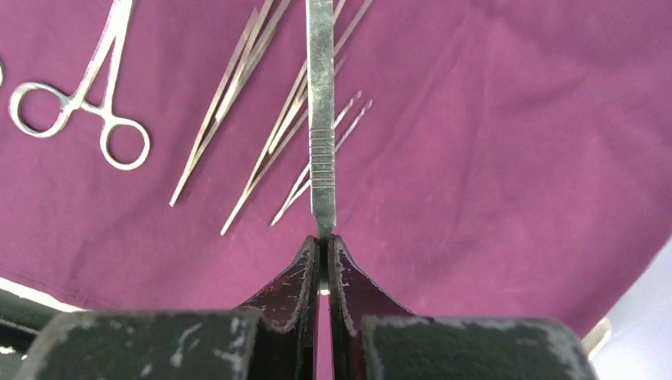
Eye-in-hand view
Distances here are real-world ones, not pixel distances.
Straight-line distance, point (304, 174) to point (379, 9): 11 centimeters.
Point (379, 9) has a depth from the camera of 20 centimeters.
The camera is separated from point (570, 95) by 24 centimeters.
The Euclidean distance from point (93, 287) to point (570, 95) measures 34 centimeters.
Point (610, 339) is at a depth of 34 centimeters.
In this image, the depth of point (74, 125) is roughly 19 centimeters.
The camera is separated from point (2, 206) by 19 centimeters.
